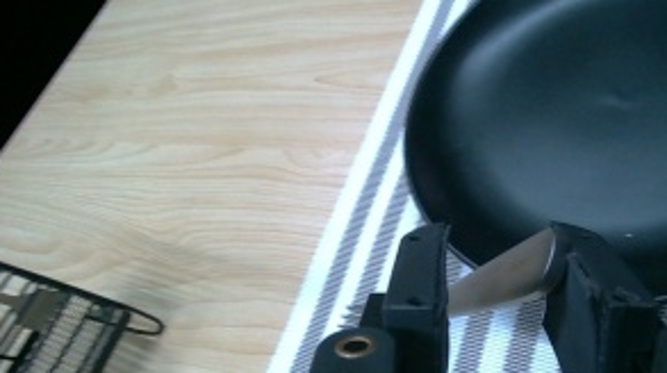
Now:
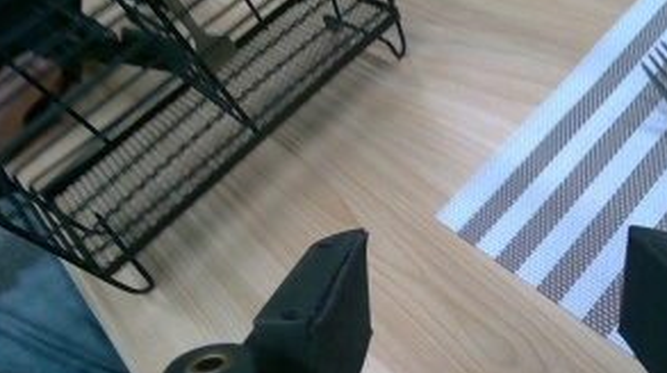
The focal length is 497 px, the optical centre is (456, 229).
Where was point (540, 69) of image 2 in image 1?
[270, 311]
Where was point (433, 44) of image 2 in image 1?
[186, 307]
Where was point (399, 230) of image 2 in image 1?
out of view
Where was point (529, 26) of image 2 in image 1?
[257, 263]
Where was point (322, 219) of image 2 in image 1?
out of view
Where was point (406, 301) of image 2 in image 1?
out of view
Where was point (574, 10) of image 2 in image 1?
[290, 233]
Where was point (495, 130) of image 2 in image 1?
out of view
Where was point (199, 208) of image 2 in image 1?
out of view
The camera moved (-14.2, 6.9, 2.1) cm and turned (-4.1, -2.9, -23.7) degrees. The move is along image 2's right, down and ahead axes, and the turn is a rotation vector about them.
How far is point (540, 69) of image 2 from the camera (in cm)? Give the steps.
In image 1: (270, 311)
Lens distortion: small
Corrected for the turn = (270, 311) rotated by (4.1, 2.9, 23.7) degrees = (289, 200)
Shift in x = 289 - 540 = -251 px
Pixels from centre = 289 - 456 = -167 px
Depth = (focal length * move right - pixels from centre * move ahead) / shift = (497 * (-14.2) - (-167) * 2.1) / (-251) = (-7057.4 - (-350.7)) / (-251) = -6706.7 / (-251) = 26.7 cm
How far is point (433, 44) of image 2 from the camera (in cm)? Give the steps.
In image 1: (186, 307)
Lens distortion: small
Corrected for the turn = (186, 307) rotated by (4.1, 2.9, 23.7) degrees = (216, 164)
Shift in x = 216 - 433 = -217 px
Pixels from centre = 216 - 456 = -240 px
Depth = (focal length * move right - pixels from centre * move ahead) / shift = (497 * (-14.2) - (-240) * 2.1) / (-217) = (-7057.4 - (-504)) / (-217) = -6553.4 / (-217) = 30.2 cm
